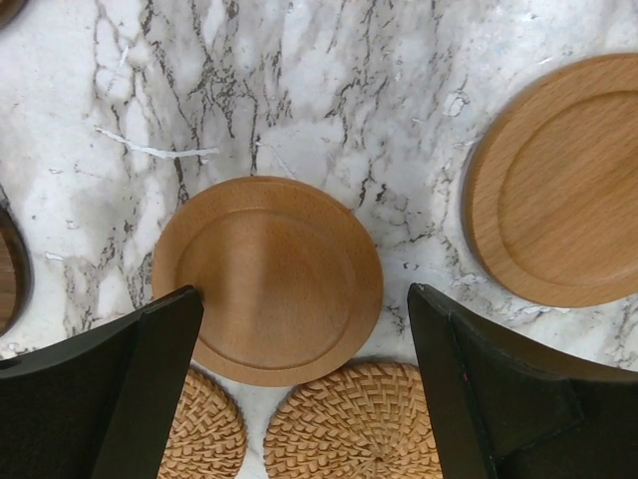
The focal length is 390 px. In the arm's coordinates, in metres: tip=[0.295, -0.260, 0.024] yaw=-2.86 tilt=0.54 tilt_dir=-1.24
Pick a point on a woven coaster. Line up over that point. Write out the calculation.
Woven coaster: at (355, 423)
Going straight down, the gripper lands at: (303, 293)
Offset right in the image ≈ 0.022 m
Offset up in the image ≈ -0.069 m
Image right, in the arm's axes = (cos(yaw), sin(yaw)) = (cos(-2.86), sin(-2.86)) = (-0.961, -0.278)
Image up, in the arm's axes = (-sin(yaw), cos(yaw)) = (0.278, -0.961)
Move = offset right × image right + offset up × image up = 0.022 × (-0.961, -0.278) + (-0.069) × (0.278, -0.961) = (-0.040, 0.060) m
Goal = tip + move = (0.295, -0.260) + (-0.040, 0.060) = (0.255, -0.200) m
Distance to move = √((-0.040)² + 0.060²) = 0.072 m
Lined up before the move (within 0.02 m)? 0.072 ≥ 0.02, so no
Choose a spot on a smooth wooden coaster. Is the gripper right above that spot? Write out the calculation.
Smooth wooden coaster: at (550, 214)
Going straight down, the gripper lands at: (303, 293)
Offset right in the image ≈ 0.089 m
Offset up in the image ≈ 0.031 m
Image right, in the arm's axes = (cos(yaw), sin(yaw)) = (cos(-2.86), sin(-2.86)) = (-0.961, -0.278)
Image up, in the arm's axes = (-sin(yaw), cos(yaw)) = (0.278, -0.961)
Move = offset right × image right + offset up × image up = 0.089 × (-0.961, -0.278) + 0.031 × (0.278, -0.961) = (-0.077, -0.055) m
Goal = tip + move = (0.295, -0.260) + (-0.077, -0.055) = (0.218, -0.315) m
Distance to move = √((-0.077)² + (-0.055)²) = 0.095 m
Lined up (within 0.02 m)? 0.095 ≥ 0.02, so no
